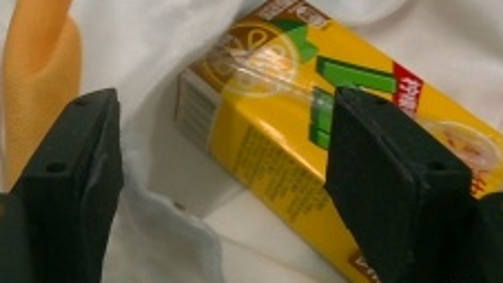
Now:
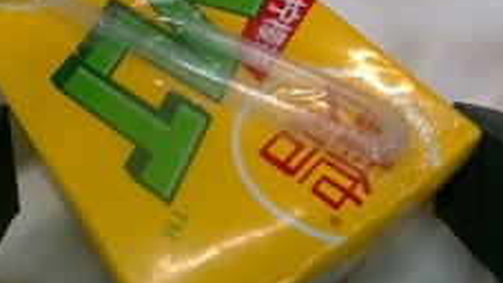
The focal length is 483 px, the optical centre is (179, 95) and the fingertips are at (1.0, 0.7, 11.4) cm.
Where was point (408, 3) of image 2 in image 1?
[442, 68]
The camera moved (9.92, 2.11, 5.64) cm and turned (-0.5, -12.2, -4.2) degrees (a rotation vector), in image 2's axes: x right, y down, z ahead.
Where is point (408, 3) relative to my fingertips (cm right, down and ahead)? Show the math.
Match in image 1: (442, 68)
Lens distortion: small
With the camera's turn undone = (442, 68) rotated by (0.5, 12.2, 4.2) degrees = (597, 86)
Disparity in x = 597 - 408 = 189 px
Pixels from centre = 597 - 179 = 418 px
Depth = (focal length × move right - pixels from centre × move ahead) / disparity = (483 × 9.92 - 418 × 5.64) / 189 = (4791.36 - 2357.52) / 189 = 2433.84 / 189 = 12.9 cm
Right of the camera = (x - centre x) × depth / focal length = (408 - 179) × 12.9 / 483 = 6.1 cm
Down from the camera = (y - centre y) × depth / focal length = (3 - 95) × 12.9 / 483 = -2.5 cm
From the fingertips = (right, down, depth) - fingertips = (6.1, -2.5, 12.9) - (1.0, 0.7, 11.4) = (5.1, -3.2, 1.5) cm
Between the fingers? no
